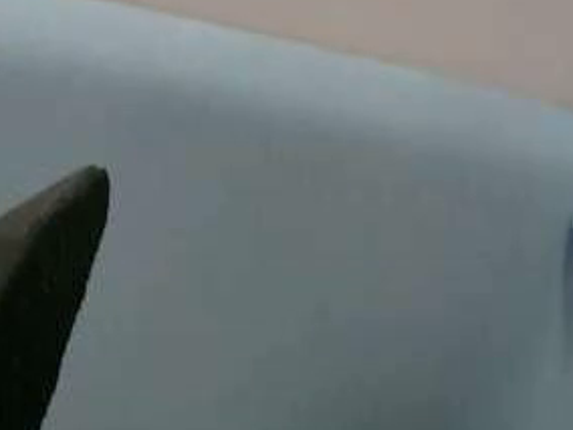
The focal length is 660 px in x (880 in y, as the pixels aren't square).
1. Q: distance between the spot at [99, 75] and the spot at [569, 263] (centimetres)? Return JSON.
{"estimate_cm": 57.2}
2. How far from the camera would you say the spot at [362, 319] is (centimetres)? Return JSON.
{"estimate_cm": 77.5}
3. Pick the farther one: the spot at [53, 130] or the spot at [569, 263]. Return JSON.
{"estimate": "spot at [569, 263]"}
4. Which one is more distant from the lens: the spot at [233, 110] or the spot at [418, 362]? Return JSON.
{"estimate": "spot at [418, 362]"}
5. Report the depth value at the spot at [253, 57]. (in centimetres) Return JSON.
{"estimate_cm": 69.8}
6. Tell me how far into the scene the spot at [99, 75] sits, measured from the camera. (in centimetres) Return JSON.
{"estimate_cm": 64.8}
